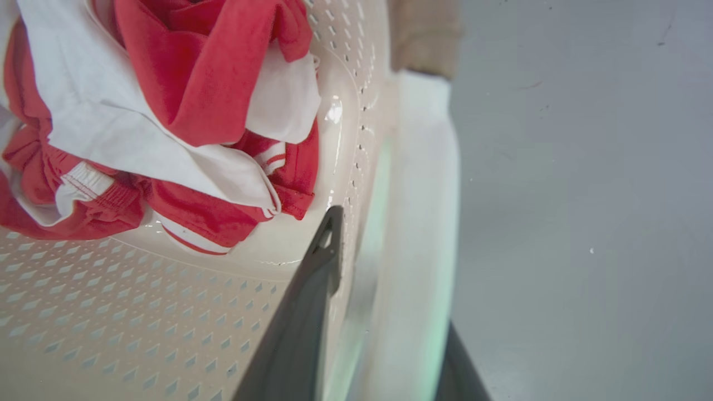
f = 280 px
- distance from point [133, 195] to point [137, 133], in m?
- About 0.066 meters.
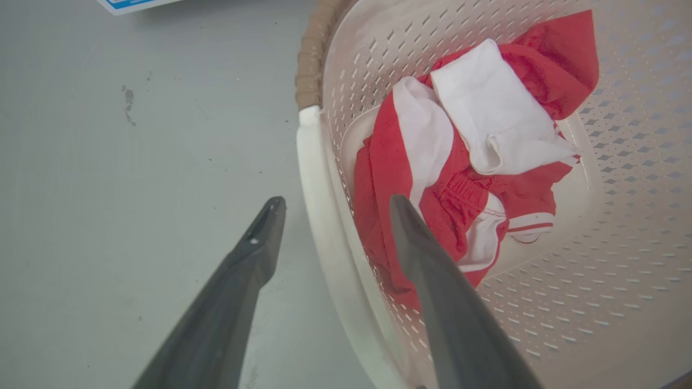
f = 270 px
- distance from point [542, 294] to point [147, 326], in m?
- About 0.349 meters.
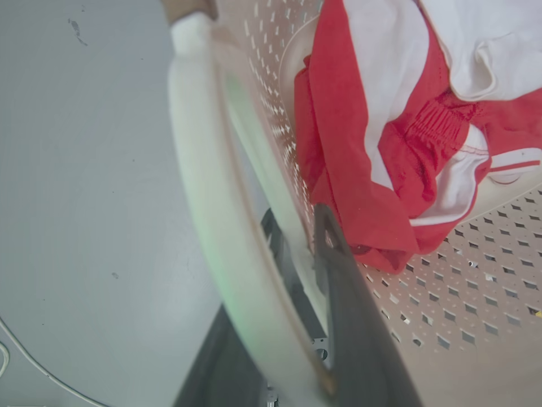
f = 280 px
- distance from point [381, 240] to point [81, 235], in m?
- About 0.416 meters.
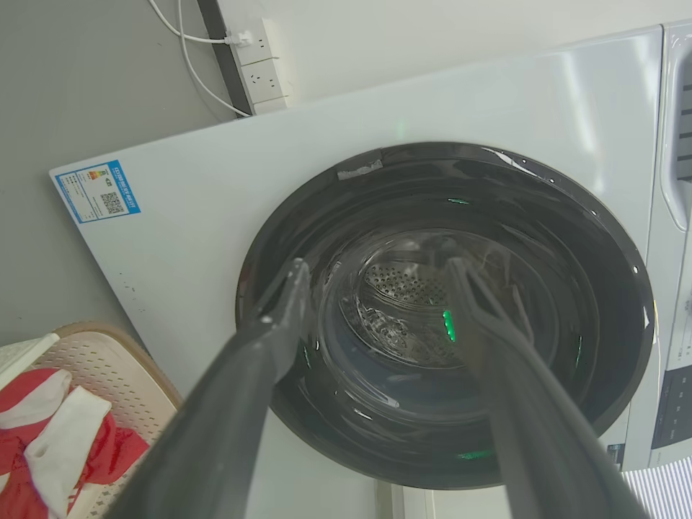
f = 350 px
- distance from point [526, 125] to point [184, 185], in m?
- About 0.389 meters.
